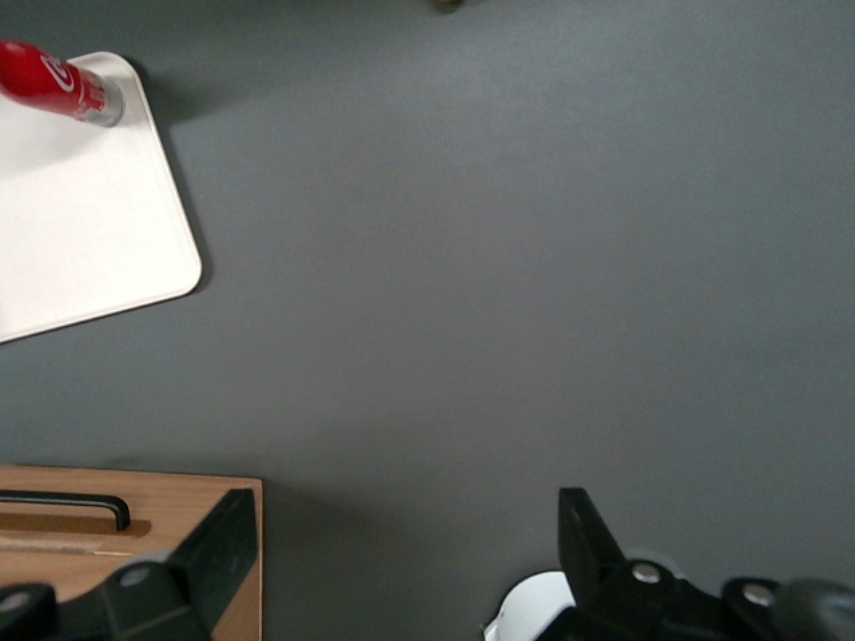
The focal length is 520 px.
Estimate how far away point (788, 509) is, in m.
0.659
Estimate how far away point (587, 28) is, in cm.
54.1
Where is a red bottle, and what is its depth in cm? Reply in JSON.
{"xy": [36, 79], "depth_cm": 42.4}
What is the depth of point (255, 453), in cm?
62.4
